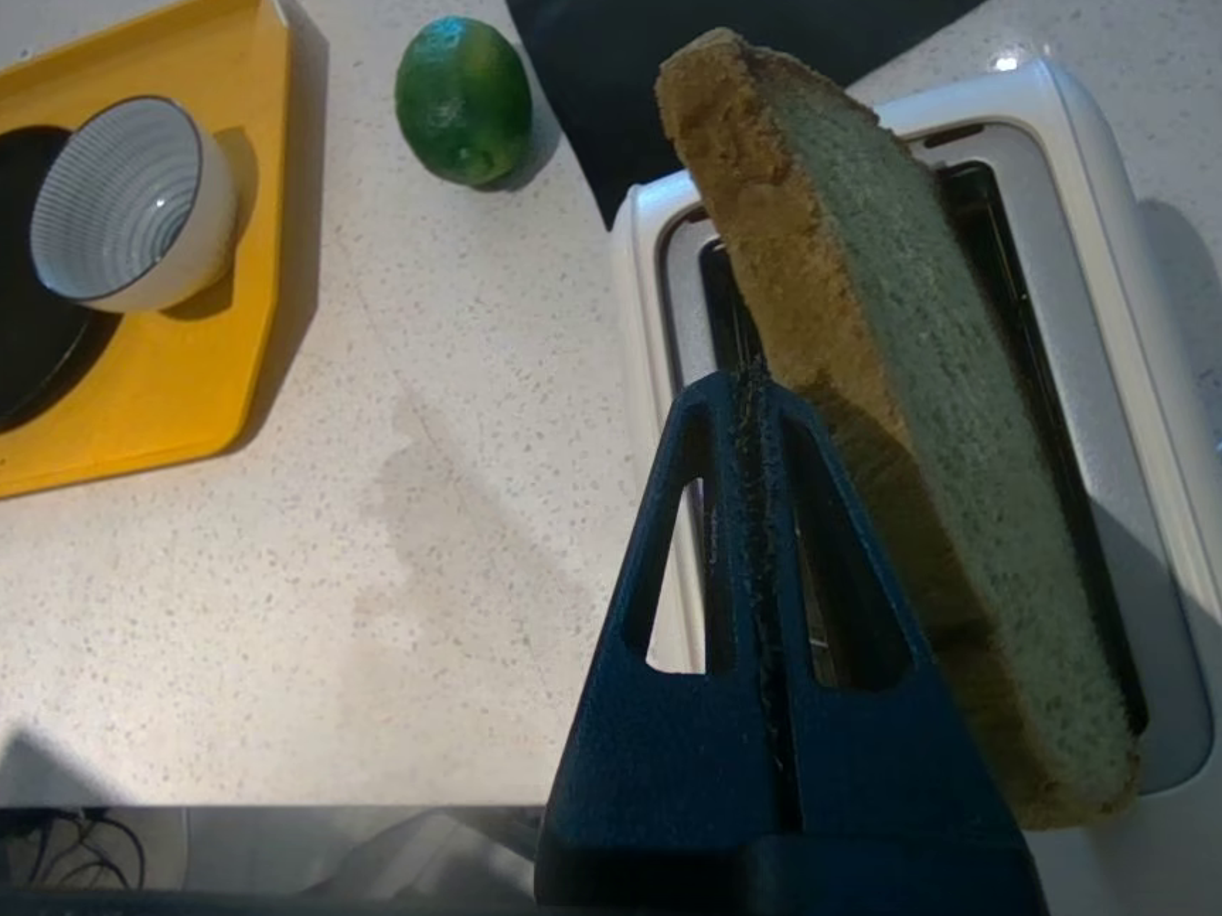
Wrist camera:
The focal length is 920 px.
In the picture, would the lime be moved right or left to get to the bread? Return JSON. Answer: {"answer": "right"}
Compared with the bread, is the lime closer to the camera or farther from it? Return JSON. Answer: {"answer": "farther"}
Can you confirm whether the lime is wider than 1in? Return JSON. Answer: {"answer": true}
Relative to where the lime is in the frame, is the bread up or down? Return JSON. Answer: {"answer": "down"}
